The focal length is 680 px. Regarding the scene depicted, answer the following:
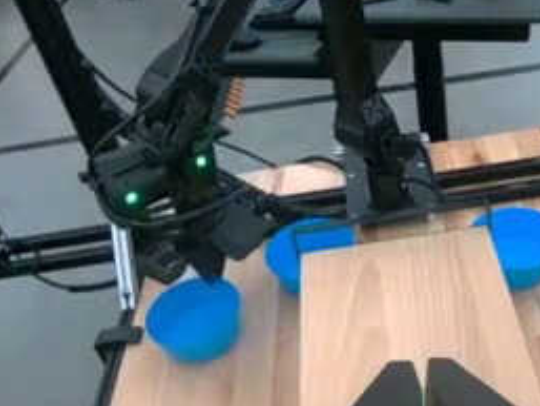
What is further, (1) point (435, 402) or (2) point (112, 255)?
(2) point (112, 255)

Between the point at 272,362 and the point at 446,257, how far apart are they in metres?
0.257

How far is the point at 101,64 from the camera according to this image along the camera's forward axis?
3.716 m

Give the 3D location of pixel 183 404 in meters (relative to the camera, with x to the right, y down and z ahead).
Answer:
(-0.097, 0.231, 0.779)

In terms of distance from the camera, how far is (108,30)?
160.74 inches

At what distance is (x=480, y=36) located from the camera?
1.140 m

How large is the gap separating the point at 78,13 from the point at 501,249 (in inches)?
158.67

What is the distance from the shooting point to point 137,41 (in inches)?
152.89

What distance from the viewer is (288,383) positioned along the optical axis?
766 millimetres

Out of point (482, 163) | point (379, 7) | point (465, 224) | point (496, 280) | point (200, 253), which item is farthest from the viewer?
point (379, 7)

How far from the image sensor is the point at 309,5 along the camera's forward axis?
4.663 ft

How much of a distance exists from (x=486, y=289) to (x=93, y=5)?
14.059 ft

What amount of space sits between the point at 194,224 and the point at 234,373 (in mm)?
183

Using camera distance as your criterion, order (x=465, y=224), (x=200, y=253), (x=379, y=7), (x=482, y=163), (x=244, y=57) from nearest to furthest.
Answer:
(x=200, y=253) < (x=465, y=224) < (x=482, y=163) < (x=379, y=7) < (x=244, y=57)

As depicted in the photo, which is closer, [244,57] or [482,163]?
[482,163]

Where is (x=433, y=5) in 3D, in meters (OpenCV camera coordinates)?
(0.283, -0.336, 1.179)

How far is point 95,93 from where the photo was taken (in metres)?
0.895

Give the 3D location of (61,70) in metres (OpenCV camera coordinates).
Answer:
(-0.244, -0.155, 0.873)

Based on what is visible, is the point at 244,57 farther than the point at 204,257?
Yes

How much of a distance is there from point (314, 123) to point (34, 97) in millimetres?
1591

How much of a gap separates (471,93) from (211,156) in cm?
226.3

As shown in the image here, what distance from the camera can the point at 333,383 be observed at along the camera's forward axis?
22.25 inches

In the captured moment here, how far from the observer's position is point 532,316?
756 mm
